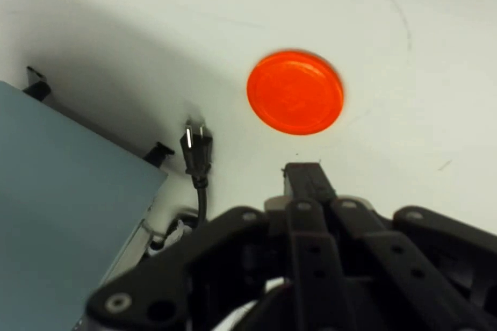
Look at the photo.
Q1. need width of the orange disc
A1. 0.067 meters.

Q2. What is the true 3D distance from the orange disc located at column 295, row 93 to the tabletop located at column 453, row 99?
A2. 0.096 meters.

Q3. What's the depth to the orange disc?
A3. 0.272 meters.

